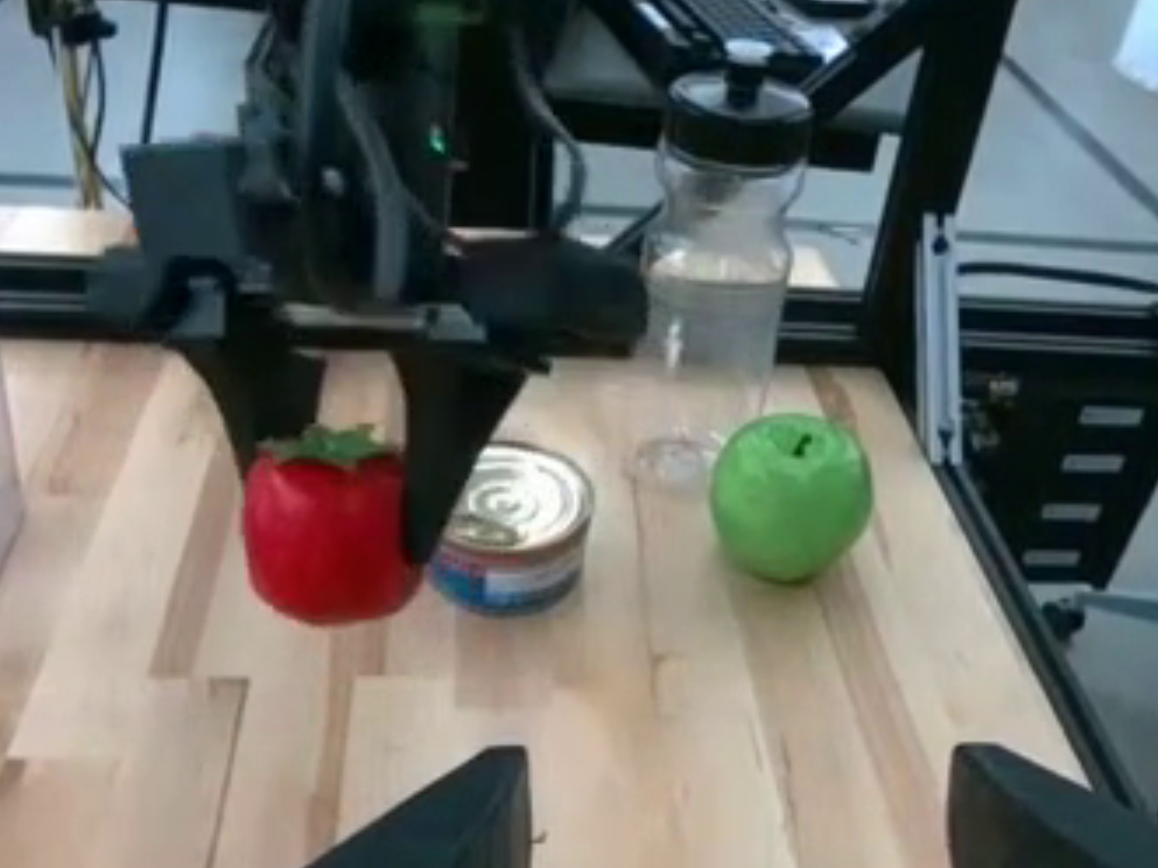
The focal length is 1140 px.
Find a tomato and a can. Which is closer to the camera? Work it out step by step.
Tomato: at (323, 519), depth ≈ 35.7 cm
Can: at (516, 537), depth ≈ 51.6 cm
Comparison: 35.7 < 51.6
Answer: tomato
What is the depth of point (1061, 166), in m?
3.71
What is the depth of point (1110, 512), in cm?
84.3
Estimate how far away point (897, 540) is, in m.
0.61
